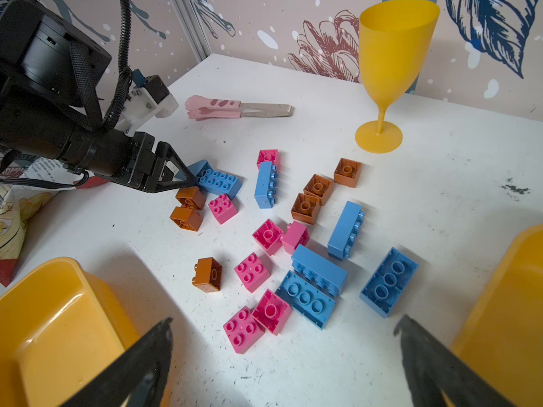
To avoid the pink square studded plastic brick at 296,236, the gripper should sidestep left.
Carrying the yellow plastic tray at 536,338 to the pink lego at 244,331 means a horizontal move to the left in the frame.
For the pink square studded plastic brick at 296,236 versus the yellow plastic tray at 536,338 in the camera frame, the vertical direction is up.
